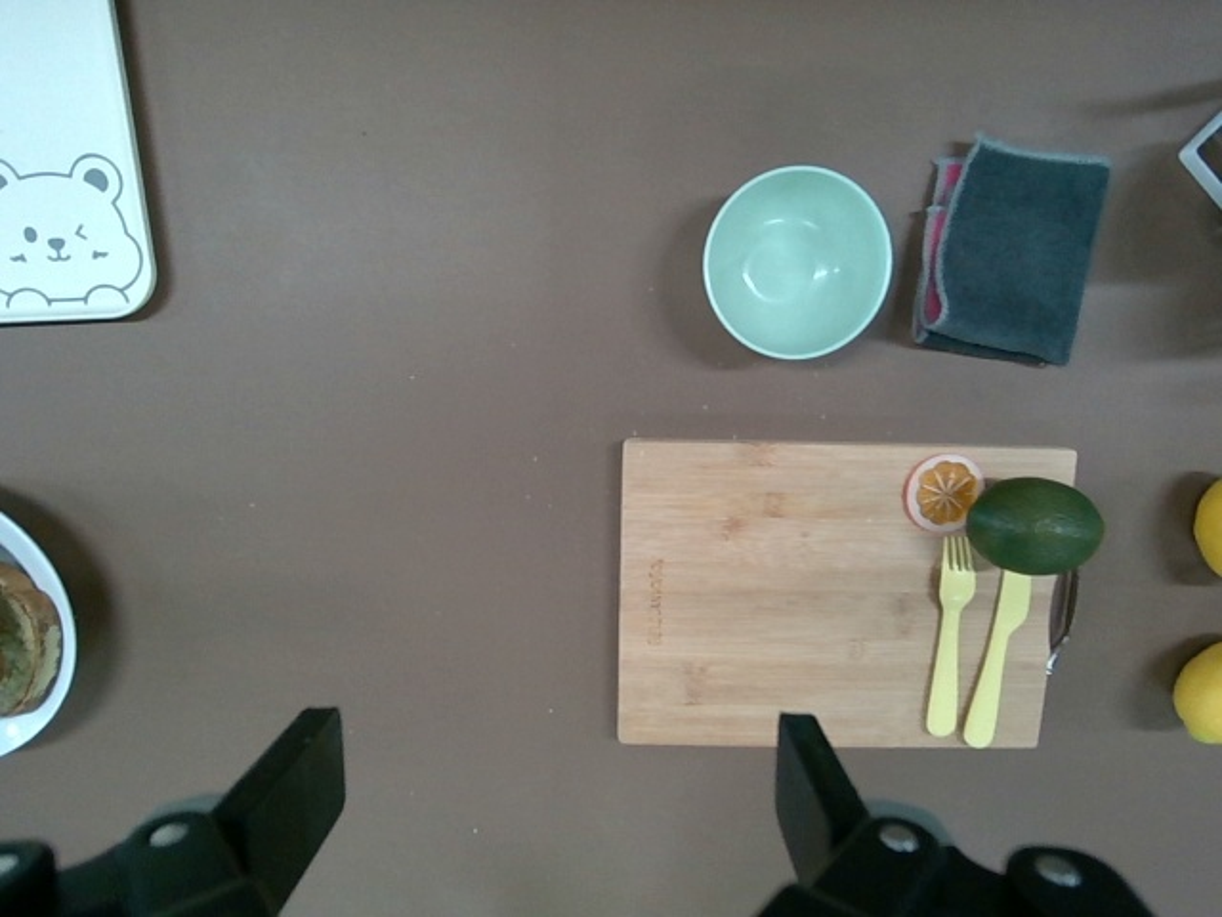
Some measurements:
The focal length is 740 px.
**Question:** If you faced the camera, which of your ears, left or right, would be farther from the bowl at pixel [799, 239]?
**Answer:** right

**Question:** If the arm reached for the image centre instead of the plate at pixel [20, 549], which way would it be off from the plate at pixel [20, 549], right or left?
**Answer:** right

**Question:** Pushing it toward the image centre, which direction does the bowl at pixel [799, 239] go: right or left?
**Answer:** left

